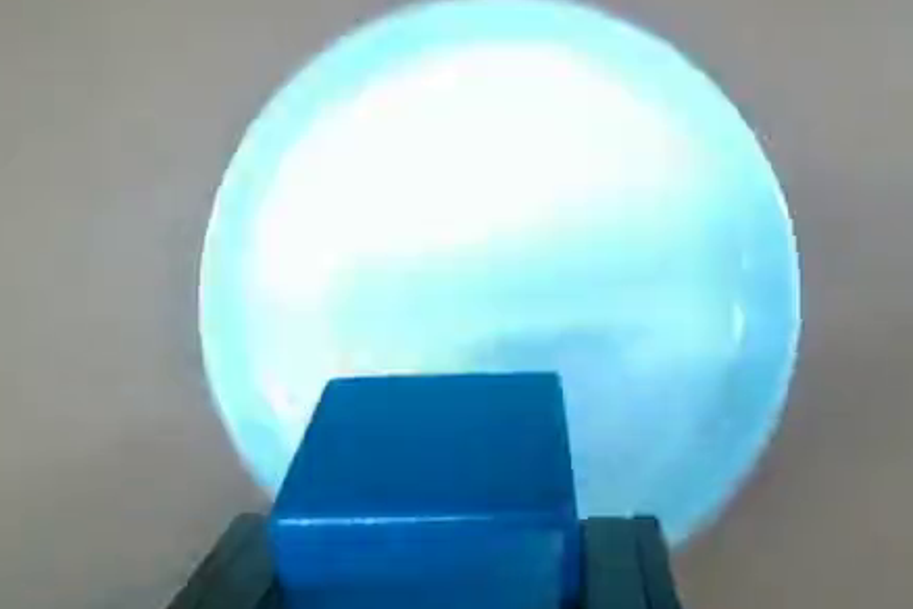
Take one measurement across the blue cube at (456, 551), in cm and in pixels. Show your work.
Physical size ~ 4.6 cm
Opposite edges: (274, 551), (576, 551)
Size in the image = 576 - 274 = 302 px
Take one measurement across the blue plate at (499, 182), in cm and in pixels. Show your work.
Physical size ~ 18.7 cm
Opposite edges: (212, 217), (799, 292)
Size in the image = sqrt((799 - 212)**2 + (292 - 217)**2) = 592 px
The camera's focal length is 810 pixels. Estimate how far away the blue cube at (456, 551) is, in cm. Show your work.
Distance = focal length * physical size / size in the image = 810 * 4.6 / 302 = 12.3 cm
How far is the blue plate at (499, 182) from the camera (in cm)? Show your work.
Distance = focal length * physical size / size in the image = 810 * 18.7 / 592 = 25.6 cm
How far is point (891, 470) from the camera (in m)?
0.279
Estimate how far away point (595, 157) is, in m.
0.265
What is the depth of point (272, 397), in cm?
25.8
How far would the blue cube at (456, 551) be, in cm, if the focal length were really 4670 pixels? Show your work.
Distance = focal length * physical size / size in the image = 4670 * 4.6 / 302 = 71.1 cm
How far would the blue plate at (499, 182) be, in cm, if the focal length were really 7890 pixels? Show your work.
Distance = focal length * physical size / size in the image = 7890 * 18.7 / 592 = 249.2 cm
